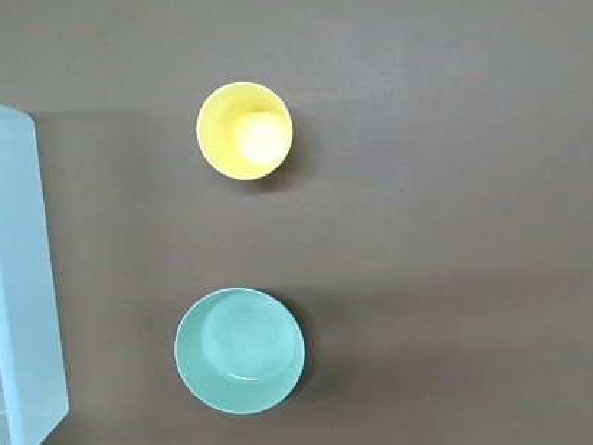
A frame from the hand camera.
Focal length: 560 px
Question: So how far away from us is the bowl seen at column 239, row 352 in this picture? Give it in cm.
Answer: About 56.4 centimetres.

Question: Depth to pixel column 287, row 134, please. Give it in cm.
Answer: About 48.7 centimetres.

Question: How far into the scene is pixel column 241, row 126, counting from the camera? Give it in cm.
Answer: About 53.9 centimetres.

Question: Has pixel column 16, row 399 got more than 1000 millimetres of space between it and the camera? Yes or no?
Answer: No.

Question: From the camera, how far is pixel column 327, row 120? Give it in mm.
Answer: About 531 millimetres.

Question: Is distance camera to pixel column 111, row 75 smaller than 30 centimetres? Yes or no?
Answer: No.

